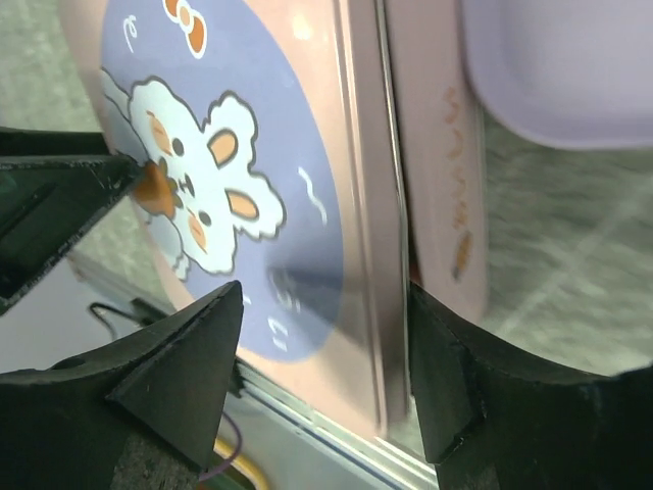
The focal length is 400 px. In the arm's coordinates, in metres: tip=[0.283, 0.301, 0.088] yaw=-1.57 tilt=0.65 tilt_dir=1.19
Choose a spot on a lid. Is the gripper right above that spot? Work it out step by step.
Lid: at (561, 68)
Where the gripper would land: (319, 292)
Offset right in the image ~ 0.047 m
Offset up in the image ~ 0.072 m
Image right, in the arm's axes = (cos(yaw), sin(yaw)) = (cos(-1.57), sin(-1.57)) = (0.001, -1.000)
Image up, in the arm's axes = (-sin(yaw), cos(yaw)) = (1.000, 0.001)
Move = offset right * image right + offset up * image up = 0.047 * (0.001, -1.000) + 0.072 * (1.000, 0.001) = (0.072, -0.047) m
Goal = tip + move = (0.283, 0.301) + (0.072, -0.047) = (0.355, 0.254) m
Distance to move = sqrt(0.072**2 + (-0.047)**2) = 0.086 m
Lined up (within 0.02 m)? 0.086 >= 0.02, so no
